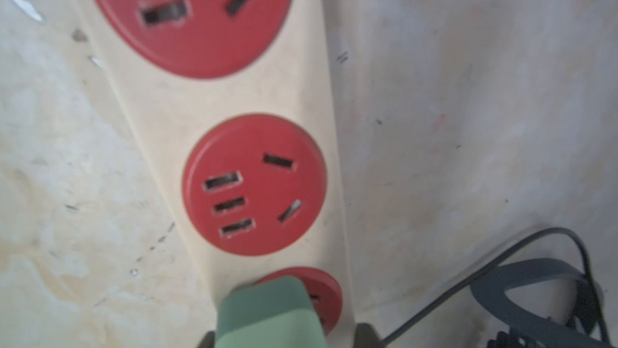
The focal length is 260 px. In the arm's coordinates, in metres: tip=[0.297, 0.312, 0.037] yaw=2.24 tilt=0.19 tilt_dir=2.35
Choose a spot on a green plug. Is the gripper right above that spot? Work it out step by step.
Green plug: at (269, 341)
Where the gripper would land: (266, 279)
Offset right in the picture ≈ -0.007 m
Offset up in the picture ≈ 0.026 m, after correcting for the viewing angle (in raw pixels, the point is below the landing spot)
Picture right, in the arm's axes = (cos(yaw), sin(yaw)) = (cos(2.24), sin(2.24)) = (-0.620, 0.784)
Picture up, in the arm's axes = (-sin(yaw), cos(yaw)) = (-0.784, -0.620)
Move = offset right · picture right + offset up · picture up = -0.007 · (-0.620, 0.784) + 0.026 · (-0.784, -0.620) = (-0.016, -0.022) m
Goal = tip + move = (0.297, 0.312) + (-0.016, -0.022) = (0.281, 0.290) m
Length of the move = √((-0.016)² + (-0.022)²) = 0.027 m
Lined up (within 0.02 m)? 0.027 ≥ 0.02, so no
